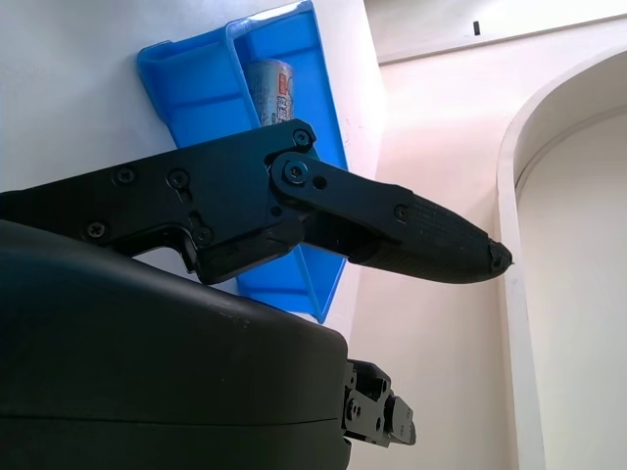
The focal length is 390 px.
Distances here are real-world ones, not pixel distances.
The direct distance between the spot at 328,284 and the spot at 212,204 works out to 26.3 centimetres.
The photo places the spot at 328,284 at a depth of 33.6 centimetres.
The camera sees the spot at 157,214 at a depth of 7.5 centimetres.
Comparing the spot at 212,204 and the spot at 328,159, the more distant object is the spot at 328,159.
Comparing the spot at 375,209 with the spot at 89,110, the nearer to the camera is the spot at 375,209.
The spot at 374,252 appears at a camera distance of 9.1 centimetres.
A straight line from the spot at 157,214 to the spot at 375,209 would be 4.6 centimetres long.
